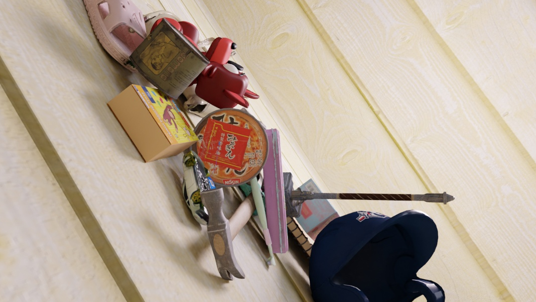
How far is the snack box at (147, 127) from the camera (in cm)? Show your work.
Edge pixels: (130, 85), (176, 155)
True size parallel to the image plane ≈ 11.2 cm
Apparent size = √((176 - 130)² + (155 - 85)²) = 84 px
Focal length ≈ 460 px
Distance = focal length · true size / apparent size = 460 · 11.2 / 84 = 61.3 cm
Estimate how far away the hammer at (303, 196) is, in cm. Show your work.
Edge pixels: (284, 197), (454, 197)
True size parallel to the image plane ≈ 30.5 cm
Apparent size = 454 - 284 = 170 px
Distance = focal length · true size / apparent size = 460 · 30.5 / 170 = 82.5 cm
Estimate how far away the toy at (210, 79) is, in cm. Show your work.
Edge pixels: (168, 17), (228, 108)
True size parallel to the image plane ≈ 18.5 cm
Apparent size = √((228 - 168)² + (108 - 17)²) = 109 px
Distance = focal length · true size / apparent size = 460 · 18.5 / 109 = 78.1 cm
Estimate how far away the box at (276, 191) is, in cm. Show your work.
Edge pixels: (269, 129), (278, 253)
True size parallel to the image plane ≈ 21.7 cm
Apparent size = √((278 - 269)² + (253 - 129)²) = 124 px
Distance = focal length · true size / apparent size = 460 · 21.7 / 124 = 80.5 cm
